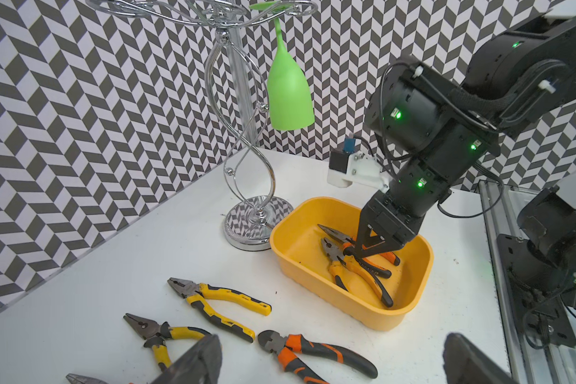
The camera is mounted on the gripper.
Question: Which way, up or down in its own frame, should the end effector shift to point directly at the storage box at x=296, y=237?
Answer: Down

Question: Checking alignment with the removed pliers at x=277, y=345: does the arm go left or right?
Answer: Left

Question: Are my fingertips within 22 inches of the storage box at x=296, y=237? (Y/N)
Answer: Y

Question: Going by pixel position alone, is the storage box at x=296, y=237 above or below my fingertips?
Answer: Above

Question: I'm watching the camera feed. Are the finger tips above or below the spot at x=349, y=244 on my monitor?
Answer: Below

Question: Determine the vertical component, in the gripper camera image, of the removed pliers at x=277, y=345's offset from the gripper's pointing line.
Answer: Down by 8.0 inches

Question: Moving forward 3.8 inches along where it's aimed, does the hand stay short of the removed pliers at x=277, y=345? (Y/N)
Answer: Y

